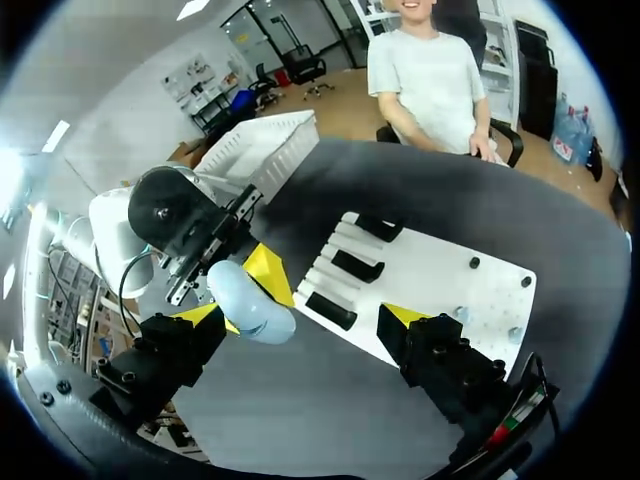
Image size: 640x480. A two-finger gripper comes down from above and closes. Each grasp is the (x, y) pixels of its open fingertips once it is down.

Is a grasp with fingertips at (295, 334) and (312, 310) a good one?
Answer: No

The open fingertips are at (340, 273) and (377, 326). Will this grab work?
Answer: No

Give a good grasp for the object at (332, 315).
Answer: [[326, 328], [344, 298]]

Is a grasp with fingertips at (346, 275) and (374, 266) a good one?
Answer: No

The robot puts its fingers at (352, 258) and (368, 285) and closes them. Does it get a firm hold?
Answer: No

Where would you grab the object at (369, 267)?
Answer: [[352, 286], [368, 256]]

